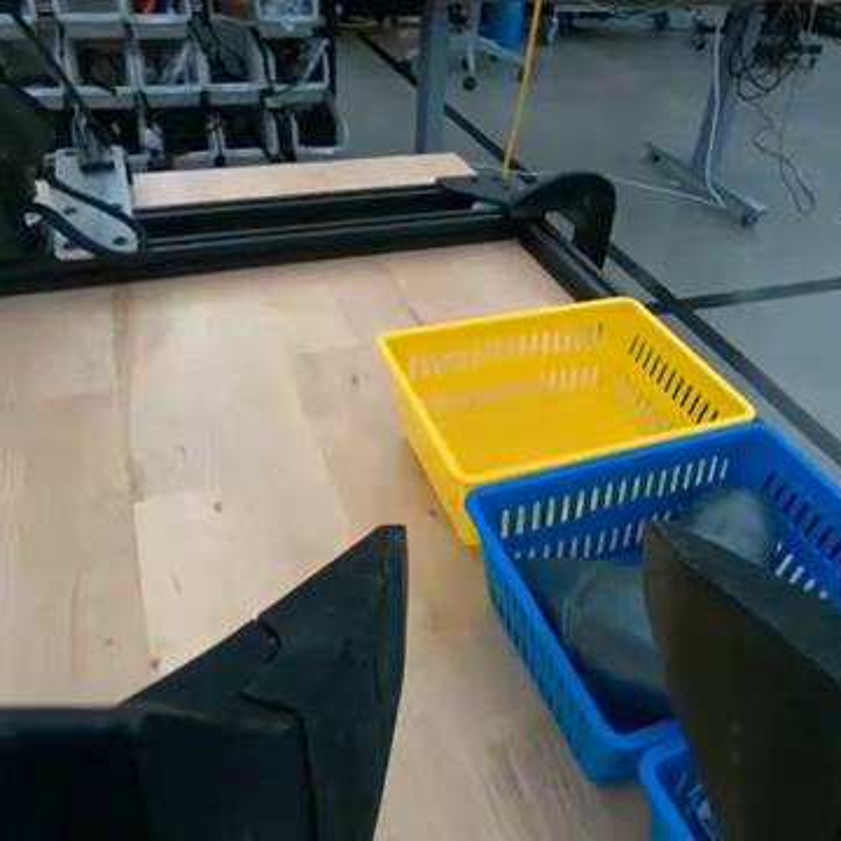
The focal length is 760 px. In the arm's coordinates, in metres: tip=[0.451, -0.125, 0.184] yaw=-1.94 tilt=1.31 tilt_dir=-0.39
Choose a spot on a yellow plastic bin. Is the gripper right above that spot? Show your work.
Yellow plastic bin: pixel (536, 388)
Going straight down, the gripper lands: below the picture
Error right in the picture ≈ 0.047 m
Error up in the picture ≈ 0.281 m
Picture right, in the arm's axes = (cos(yaw), sin(yaw)) = (cos(-1.94), sin(-1.94)) = (-0.361, -0.933)
Picture up, in the arm's axes = (-sin(yaw), cos(yaw)) = (0.933, -0.361)
Move = error right * picture right + error up * picture up = 0.047 * (-0.361, -0.933) + 0.281 * (0.933, -0.361) = (0.245, -0.145) m
New position = tip + move = (0.451, -0.125) + (0.245, -0.145) = (0.696, -0.270) m
Length of the move = sqrt(0.245^2 + (-0.145)^2) = 0.285 m
Lined up (within 0.02 m)? 0.285 >= 0.02, so no
